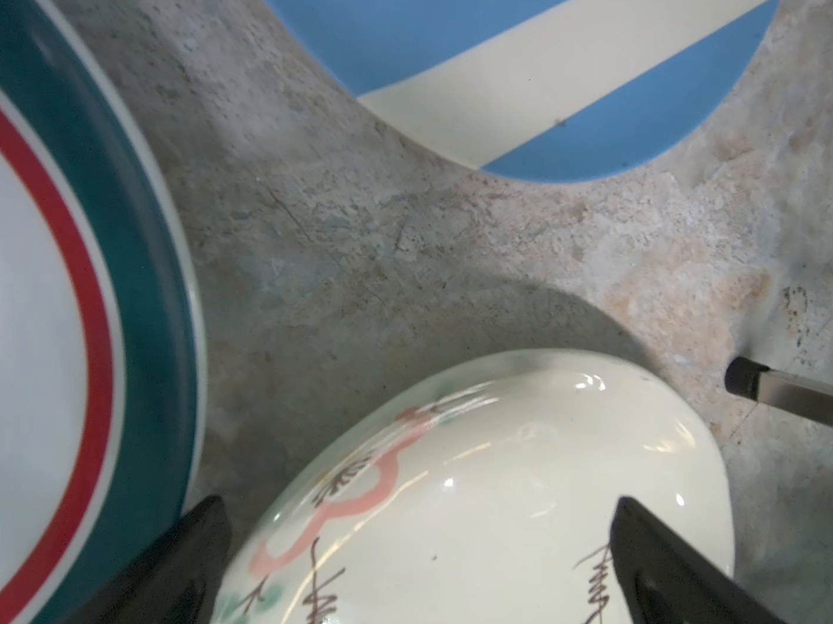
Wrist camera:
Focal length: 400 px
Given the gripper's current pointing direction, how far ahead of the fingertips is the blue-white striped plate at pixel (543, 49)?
Approx. 8 centimetres.
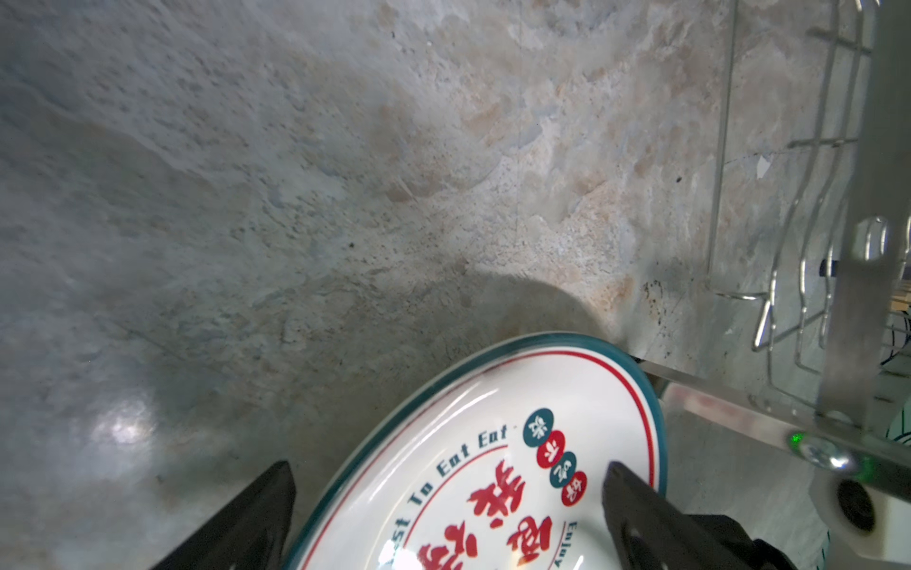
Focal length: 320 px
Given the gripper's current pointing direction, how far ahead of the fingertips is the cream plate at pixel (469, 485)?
Approx. 2 centimetres.
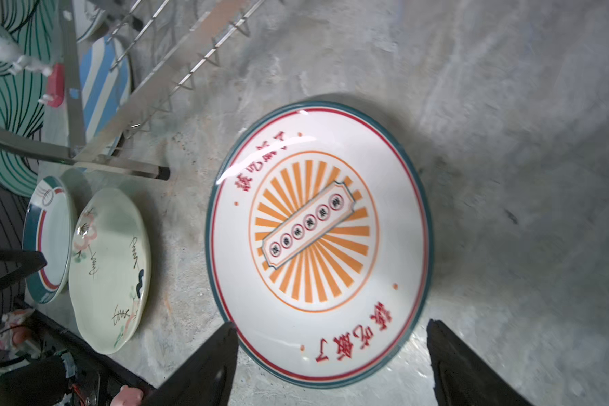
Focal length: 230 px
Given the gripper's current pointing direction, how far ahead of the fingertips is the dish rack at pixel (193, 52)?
Approx. 13 centimetres.
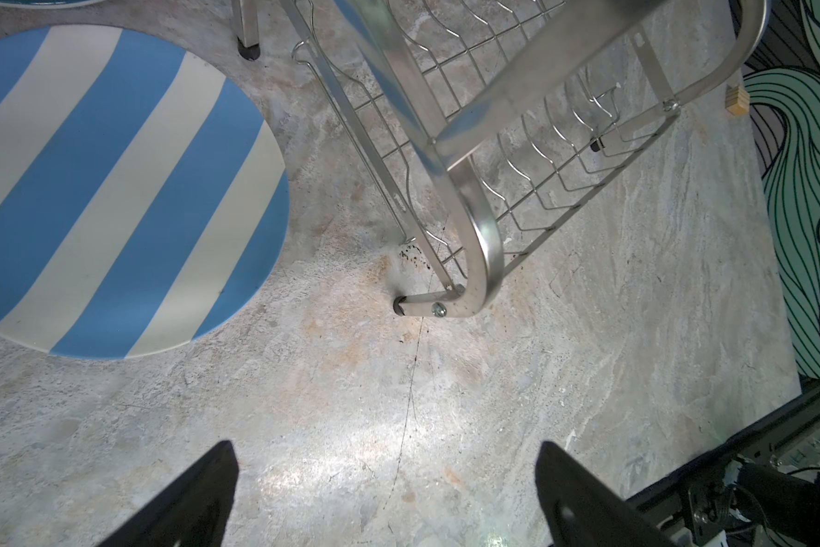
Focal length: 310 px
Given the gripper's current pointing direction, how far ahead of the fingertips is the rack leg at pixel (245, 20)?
Approx. 20 centimetres.
